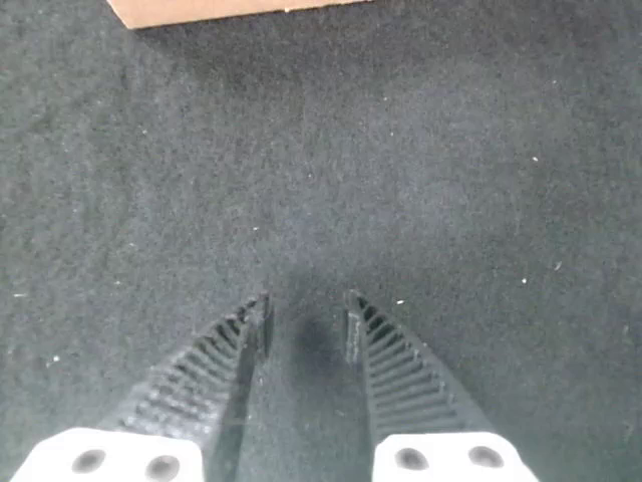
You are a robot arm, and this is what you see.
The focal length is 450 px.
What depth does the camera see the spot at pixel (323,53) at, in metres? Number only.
0.148
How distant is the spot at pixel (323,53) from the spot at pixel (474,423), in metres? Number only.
0.116
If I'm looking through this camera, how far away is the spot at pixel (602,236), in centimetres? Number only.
14.2
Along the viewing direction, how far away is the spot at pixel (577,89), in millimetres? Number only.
148
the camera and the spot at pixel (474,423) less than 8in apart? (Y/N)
Y
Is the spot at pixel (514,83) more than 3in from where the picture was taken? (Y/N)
Y
